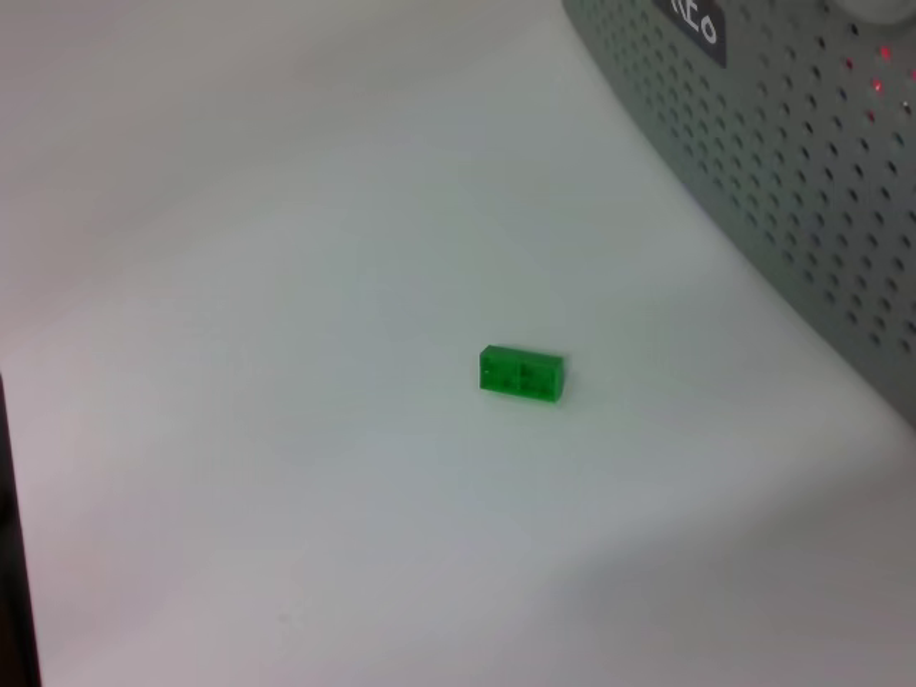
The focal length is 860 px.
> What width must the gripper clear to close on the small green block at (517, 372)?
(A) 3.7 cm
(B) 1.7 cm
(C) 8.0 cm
B
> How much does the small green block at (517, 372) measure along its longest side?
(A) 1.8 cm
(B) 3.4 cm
B
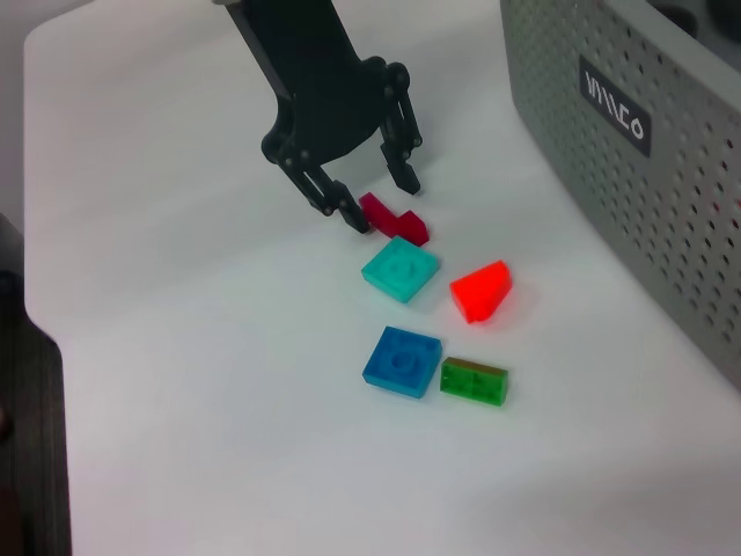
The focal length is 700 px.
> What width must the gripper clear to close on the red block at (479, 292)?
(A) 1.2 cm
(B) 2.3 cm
B
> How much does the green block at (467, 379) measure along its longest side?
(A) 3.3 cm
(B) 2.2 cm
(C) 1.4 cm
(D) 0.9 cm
A
